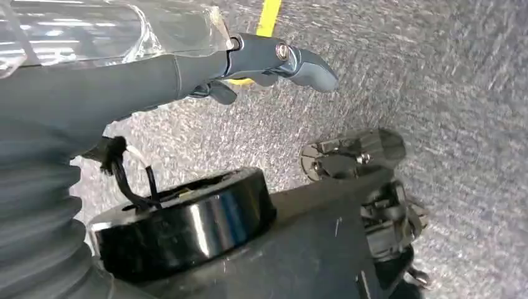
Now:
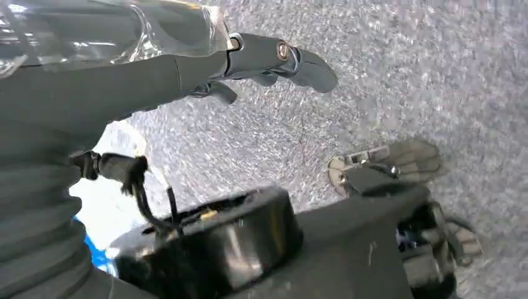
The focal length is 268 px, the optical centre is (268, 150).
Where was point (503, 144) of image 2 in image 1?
[454, 134]
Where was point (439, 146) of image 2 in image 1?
[403, 135]
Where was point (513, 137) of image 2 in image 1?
[462, 128]
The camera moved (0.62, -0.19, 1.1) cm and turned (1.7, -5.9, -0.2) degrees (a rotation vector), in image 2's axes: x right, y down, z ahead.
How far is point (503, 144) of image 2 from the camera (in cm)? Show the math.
Same point in image 1: (454, 134)
Lens distortion: small
With the camera's turn undone = (454, 134) rotated by (-1.7, 5.9, 0.2) degrees = (498, 142)
Shift in x = 498 - 503 = -5 px, too small to triangulate
Depth by eye ≈ 16.4 cm
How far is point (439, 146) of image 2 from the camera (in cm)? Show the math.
Same point in image 1: (403, 135)
Lens distortion: small
With the camera's turn undone = (403, 135) rotated by (-1.7, 5.9, 0.2) degrees = (439, 143)
Shift in y = 143 - 146 = -3 px, too small to triangulate
Depth by eye ≈ 18.2 cm
